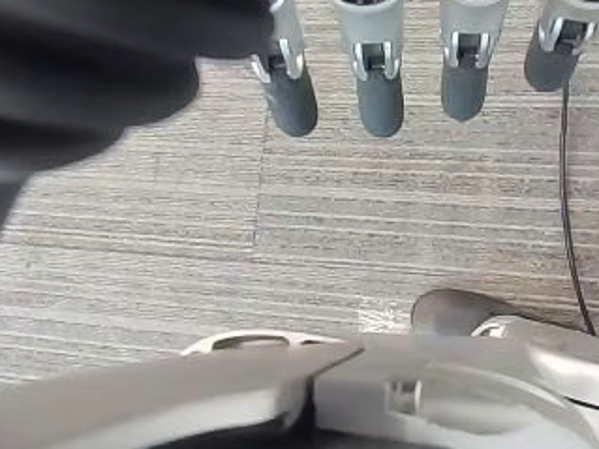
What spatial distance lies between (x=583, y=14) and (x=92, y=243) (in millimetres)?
749

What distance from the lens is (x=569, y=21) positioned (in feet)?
0.397

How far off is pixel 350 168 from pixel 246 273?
17.6cm

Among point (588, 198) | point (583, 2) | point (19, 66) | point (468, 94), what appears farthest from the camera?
point (588, 198)

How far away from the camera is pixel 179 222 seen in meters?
0.744

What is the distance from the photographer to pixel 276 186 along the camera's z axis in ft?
2.300

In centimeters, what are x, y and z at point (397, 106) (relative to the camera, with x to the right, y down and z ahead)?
(3.0, -3.6, 17.3)

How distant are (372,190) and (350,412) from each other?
574mm

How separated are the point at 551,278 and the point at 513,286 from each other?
1.58 inches

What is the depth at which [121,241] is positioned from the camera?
0.773m

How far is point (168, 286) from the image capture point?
737 millimetres

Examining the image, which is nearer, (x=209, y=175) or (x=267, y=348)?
(x=267, y=348)

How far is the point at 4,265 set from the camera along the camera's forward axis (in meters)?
0.836

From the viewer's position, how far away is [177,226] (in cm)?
74.5

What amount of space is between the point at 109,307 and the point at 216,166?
22.5cm

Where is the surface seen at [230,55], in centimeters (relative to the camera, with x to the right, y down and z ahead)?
(-0.8, -1.9, 6.8)

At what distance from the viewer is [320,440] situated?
0.262 ft

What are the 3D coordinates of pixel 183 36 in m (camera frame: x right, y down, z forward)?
(-0.011, -0.019, 0.062)

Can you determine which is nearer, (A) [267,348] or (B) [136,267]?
(A) [267,348]

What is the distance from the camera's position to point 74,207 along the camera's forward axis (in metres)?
0.808

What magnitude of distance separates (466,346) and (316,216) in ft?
1.579

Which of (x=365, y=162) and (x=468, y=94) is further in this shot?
(x=365, y=162)

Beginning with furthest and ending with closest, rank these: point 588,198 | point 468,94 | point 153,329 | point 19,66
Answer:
1. point 153,329
2. point 588,198
3. point 468,94
4. point 19,66
